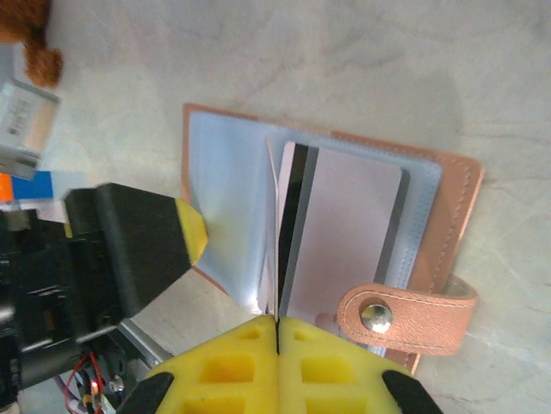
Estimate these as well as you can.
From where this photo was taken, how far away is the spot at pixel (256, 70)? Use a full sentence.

In this image, the depth of the spot at pixel (256, 70) is roughly 173 mm.

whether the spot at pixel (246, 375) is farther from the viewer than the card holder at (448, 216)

nope

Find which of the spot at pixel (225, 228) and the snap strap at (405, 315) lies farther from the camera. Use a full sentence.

For the spot at pixel (225, 228) versus the snap strap at (405, 315), the deeper object is the spot at pixel (225, 228).

